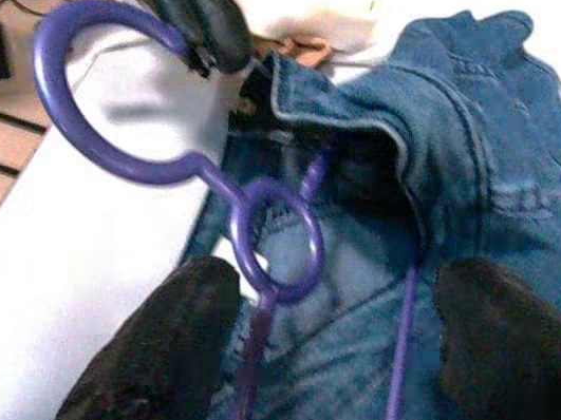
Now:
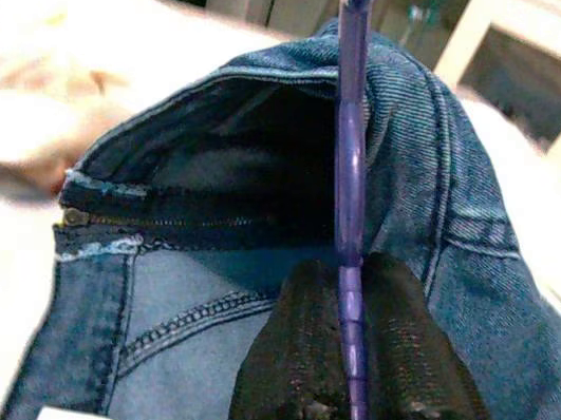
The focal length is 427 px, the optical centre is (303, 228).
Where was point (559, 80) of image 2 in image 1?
out of view
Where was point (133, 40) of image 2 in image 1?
out of view
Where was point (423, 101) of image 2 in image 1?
moved
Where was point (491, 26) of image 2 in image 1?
out of view
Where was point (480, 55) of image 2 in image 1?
out of view
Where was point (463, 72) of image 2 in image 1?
out of view
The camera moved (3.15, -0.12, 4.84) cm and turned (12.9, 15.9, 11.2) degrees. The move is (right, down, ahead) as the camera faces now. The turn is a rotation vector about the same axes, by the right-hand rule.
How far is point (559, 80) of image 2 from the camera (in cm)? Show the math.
In image 1: out of view, so can't triangulate
Depth by eye ≈ 84.6 cm
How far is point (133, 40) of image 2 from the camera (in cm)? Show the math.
In image 1: out of view, so can't triangulate
Depth by eye ≈ 42.5 cm
